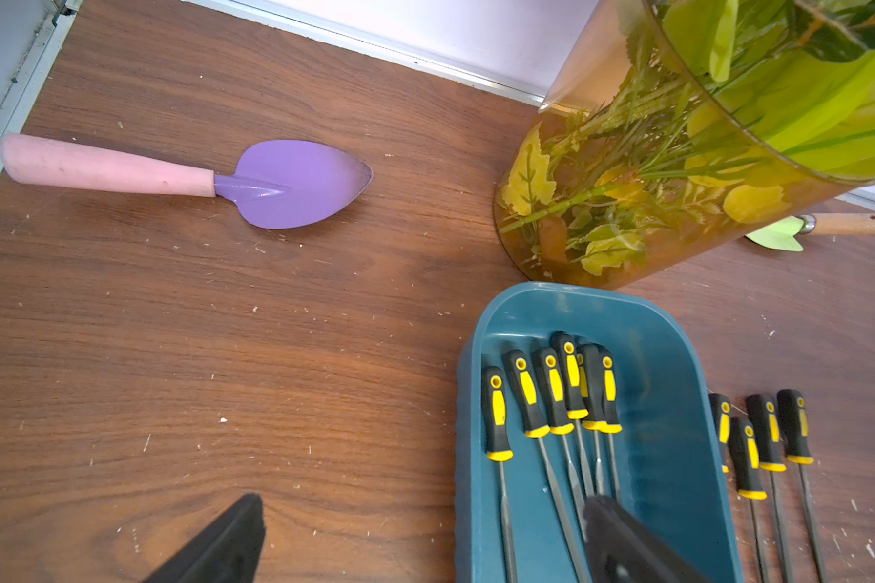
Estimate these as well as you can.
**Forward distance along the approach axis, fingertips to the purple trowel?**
21.4 centimetres

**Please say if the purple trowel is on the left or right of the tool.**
left

